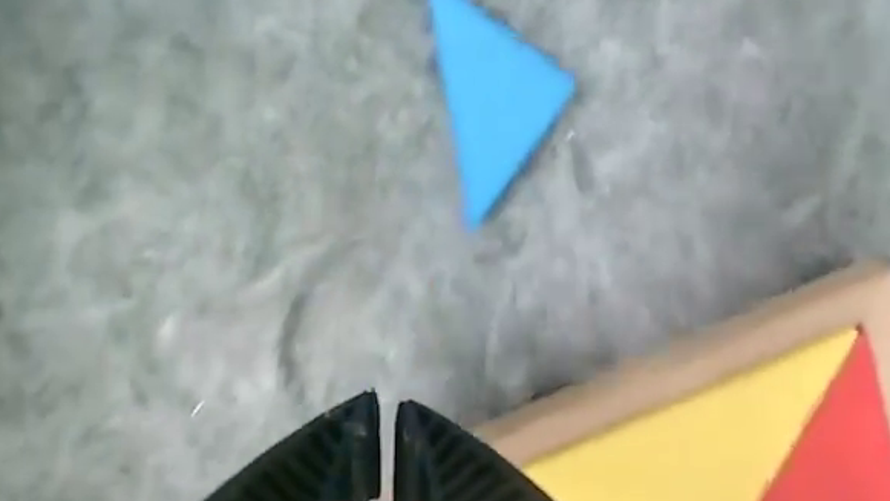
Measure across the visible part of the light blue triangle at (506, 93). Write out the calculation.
Actual size ≈ 2.5 cm
Edge pixels: (448, 104), (573, 81)
Size in pixels = √((573 - 448)² + (104 - 81)²) = 127 px
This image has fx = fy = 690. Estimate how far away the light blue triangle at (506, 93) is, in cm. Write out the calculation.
Distance = focal length × actual size / size in pixels = 690 × 2.5 / 127 = 13.6 cm
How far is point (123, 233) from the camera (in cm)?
14.7
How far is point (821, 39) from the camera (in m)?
0.14
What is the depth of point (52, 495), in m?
0.16
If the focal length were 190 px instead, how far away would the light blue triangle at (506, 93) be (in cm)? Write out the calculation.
Distance = focal length × actual size / size in pixels = 190 × 2.5 / 127 = 3.7 cm
